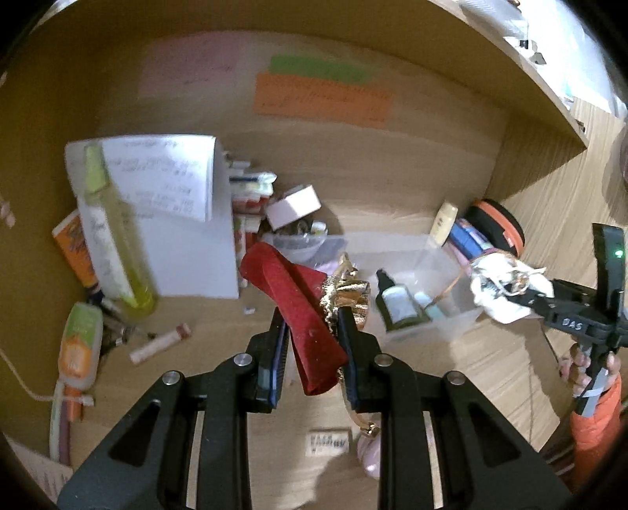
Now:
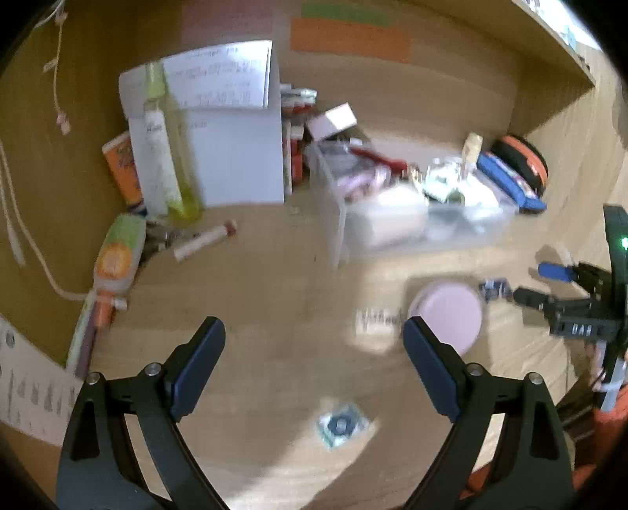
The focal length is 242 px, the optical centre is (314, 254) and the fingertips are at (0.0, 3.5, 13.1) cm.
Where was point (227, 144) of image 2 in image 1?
[176, 240]
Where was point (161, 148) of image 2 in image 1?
[106, 246]
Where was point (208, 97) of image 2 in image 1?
[149, 196]
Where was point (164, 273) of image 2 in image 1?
[123, 374]
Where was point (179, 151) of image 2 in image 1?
[126, 243]
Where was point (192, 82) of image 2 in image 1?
[132, 176]
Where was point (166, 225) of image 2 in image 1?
[122, 316]
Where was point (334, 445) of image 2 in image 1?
out of view
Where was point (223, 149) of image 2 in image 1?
[172, 244]
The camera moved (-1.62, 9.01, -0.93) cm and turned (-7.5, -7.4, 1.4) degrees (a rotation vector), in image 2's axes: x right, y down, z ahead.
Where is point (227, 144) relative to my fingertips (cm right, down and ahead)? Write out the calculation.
Match in image 1: (176, 240)
Lens distortion: too large to triangulate
Depth: about 26.2 cm
Right of the camera: about -10.7 cm
Down from the camera: about -13.5 cm
From the fingertips = (right, down, depth) - fingertips = (-10.7, -13.5, 26.2) - (0.0, 3.5, 13.1) = (-10.7, -17.0, 13.1) cm
Between the fingers? no
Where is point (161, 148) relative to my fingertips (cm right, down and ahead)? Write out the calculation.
Match in image 1: (106, 246)
Lens distortion: too large to triangulate
Depth: about 21.0 cm
Right of the camera: about -17.0 cm
Down from the camera: about -11.8 cm
From the fingertips = (right, down, depth) - fingertips = (-17.0, -11.8, 21.0) - (0.0, 3.5, 13.1) = (-17.0, -15.3, 7.9) cm
Between the fingers? no
